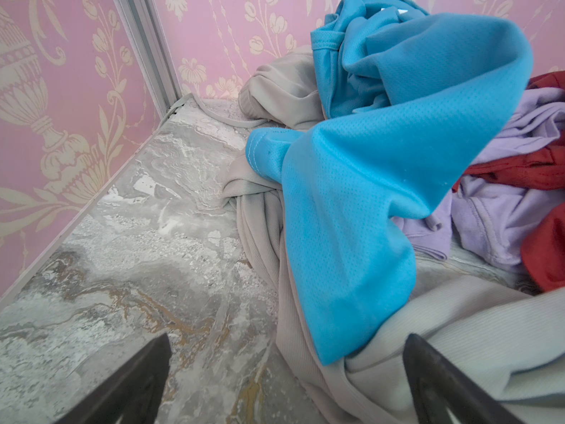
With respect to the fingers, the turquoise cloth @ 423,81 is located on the right.
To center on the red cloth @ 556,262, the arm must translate right.
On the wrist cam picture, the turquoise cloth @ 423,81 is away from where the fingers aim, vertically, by 3.5 inches up.
